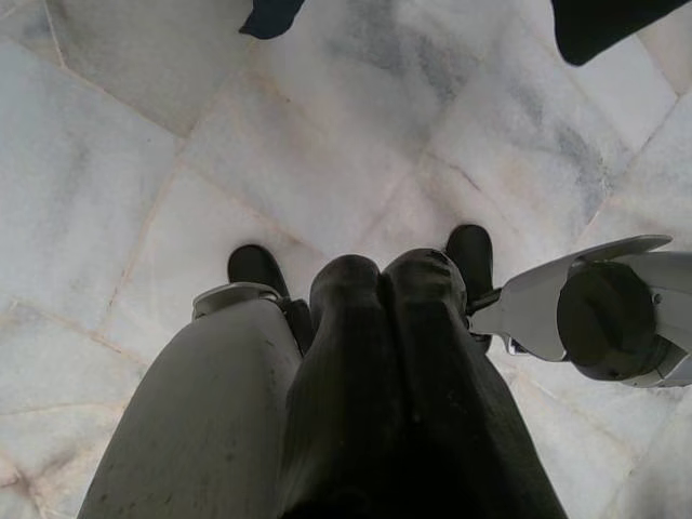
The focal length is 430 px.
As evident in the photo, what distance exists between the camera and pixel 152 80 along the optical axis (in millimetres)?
558

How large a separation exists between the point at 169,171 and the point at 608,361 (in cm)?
52.9

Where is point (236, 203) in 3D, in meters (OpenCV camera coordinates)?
(-0.145, -0.078, 0.588)

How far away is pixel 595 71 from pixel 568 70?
44 mm

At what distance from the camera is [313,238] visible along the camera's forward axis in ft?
1.995

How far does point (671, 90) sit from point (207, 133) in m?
0.694

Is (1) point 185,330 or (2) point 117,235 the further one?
(2) point 117,235

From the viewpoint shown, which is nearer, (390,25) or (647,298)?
(647,298)

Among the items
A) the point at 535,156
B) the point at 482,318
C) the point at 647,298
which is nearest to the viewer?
the point at 647,298

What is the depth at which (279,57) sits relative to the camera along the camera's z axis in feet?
1.895

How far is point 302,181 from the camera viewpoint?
59.8 cm

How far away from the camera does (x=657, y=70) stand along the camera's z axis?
2.147ft

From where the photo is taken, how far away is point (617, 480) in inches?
28.33

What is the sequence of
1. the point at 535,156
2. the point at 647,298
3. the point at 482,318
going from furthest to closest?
the point at 535,156
the point at 482,318
the point at 647,298

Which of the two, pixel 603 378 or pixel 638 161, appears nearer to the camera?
pixel 603 378

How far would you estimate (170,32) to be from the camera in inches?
21.82

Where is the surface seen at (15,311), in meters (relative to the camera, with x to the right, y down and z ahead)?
(-0.431, 0.065, 0.571)

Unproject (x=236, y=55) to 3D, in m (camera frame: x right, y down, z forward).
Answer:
(-0.141, -0.270, 0.569)

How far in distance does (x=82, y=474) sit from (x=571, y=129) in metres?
0.861

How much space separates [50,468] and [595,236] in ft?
2.821

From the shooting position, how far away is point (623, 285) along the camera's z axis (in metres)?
0.270

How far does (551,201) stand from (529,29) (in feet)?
0.818

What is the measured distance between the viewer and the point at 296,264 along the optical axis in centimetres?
60.9
